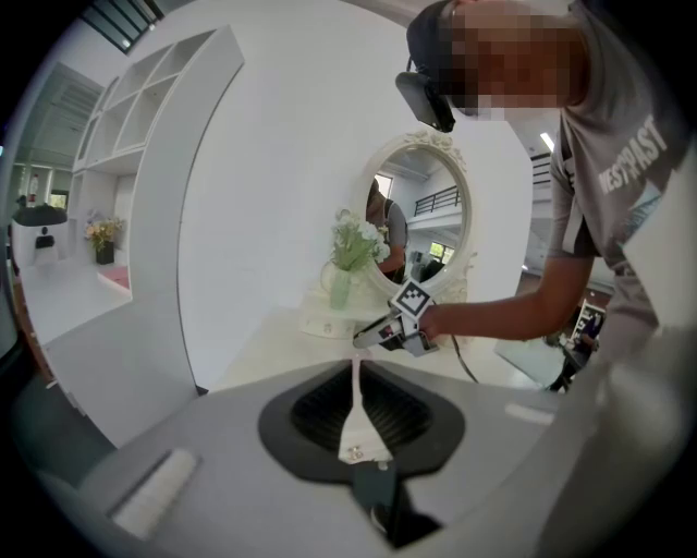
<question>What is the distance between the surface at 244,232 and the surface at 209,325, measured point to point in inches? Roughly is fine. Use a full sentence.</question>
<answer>The actual distance between the surface at 244,232 and the surface at 209,325 is close to 17 in.</answer>
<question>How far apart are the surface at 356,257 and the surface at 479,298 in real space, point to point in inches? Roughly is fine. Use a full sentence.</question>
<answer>A straight line from the surface at 356,257 to the surface at 479,298 would be 28 in long.</answer>
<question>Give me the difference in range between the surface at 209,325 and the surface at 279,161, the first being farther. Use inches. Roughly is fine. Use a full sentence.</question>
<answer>The extra depth of the surface at 209,325 over the surface at 279,161 is 3 in.</answer>
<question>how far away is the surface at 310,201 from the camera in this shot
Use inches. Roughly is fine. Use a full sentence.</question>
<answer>The z-distance from the camera to the surface at 310,201 is 21 in.</answer>
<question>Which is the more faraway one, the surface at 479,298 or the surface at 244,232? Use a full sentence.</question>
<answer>Measured from the camera, the farther of the surface at 479,298 and the surface at 244,232 is the surface at 479,298.</answer>
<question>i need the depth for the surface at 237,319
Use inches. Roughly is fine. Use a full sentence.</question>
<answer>The photo places the surface at 237,319 at a depth of 23 in.</answer>
